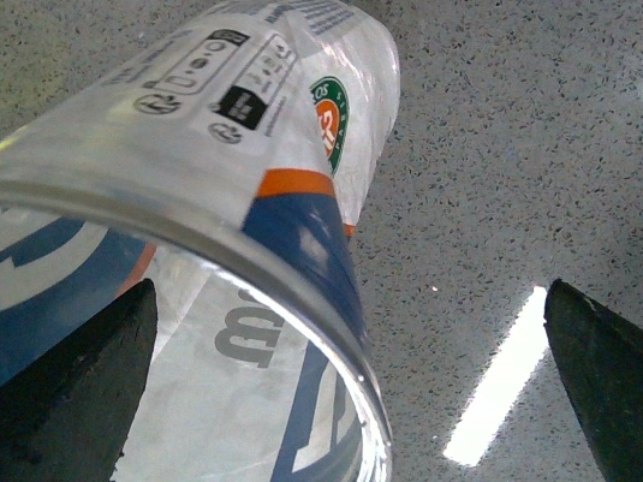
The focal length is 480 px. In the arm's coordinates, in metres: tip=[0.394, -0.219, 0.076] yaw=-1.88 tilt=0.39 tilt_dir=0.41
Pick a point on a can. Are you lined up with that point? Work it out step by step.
Can: pixel (221, 118)
Spot straight below the gripper: (397, 173)
Gap right in the image ~ -0.021 m
Gap up in the image ~ 0.039 m
Image right, in the arm's axes = (cos(yaw), sin(yaw)) = (cos(-1.88), sin(-1.88)) = (-0.304, -0.953)
Image up, in the arm's axes = (-sin(yaw), cos(yaw)) = (0.953, -0.304)
Move = gap right * image right + gap up * image up = -0.021 * (-0.304, -0.953) + 0.039 * (0.953, -0.304) = (0.044, 0.008) m
Target = tip + move = (0.394, -0.219) + (0.044, 0.008) = (0.438, -0.211) m
Length of the move = sqrt(0.044**2 + 0.008**2) = 0.045 m
Lined up (within 0.02 m)? 0.045 >= 0.02, so no
